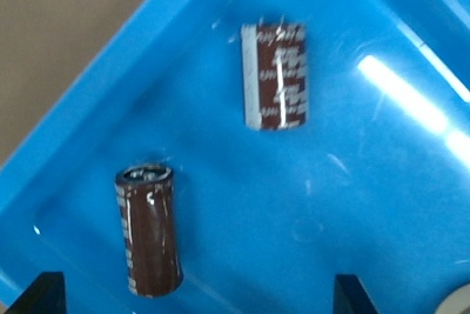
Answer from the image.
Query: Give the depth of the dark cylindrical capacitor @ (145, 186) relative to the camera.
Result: roughly 215 millimeters
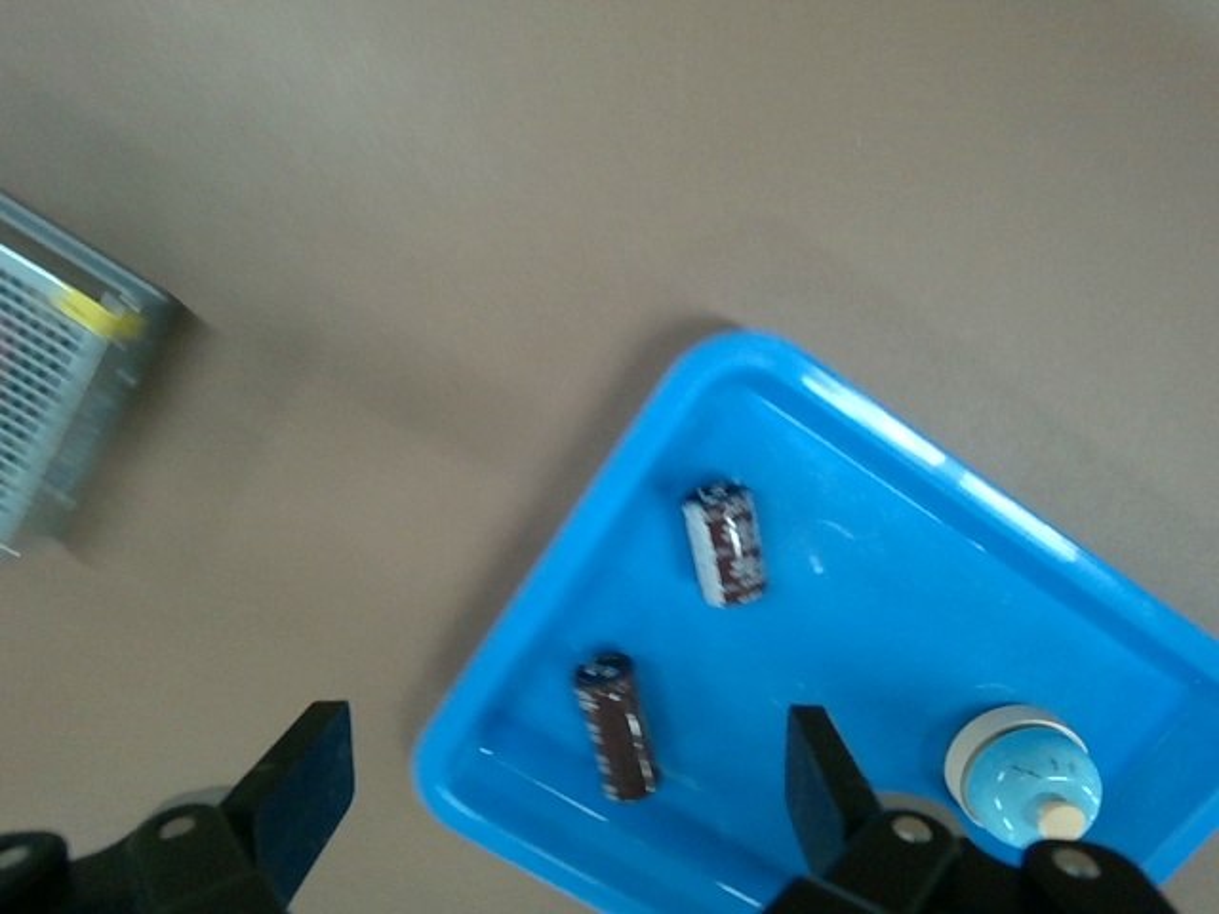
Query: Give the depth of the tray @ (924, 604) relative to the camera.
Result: roughly 343 millimeters
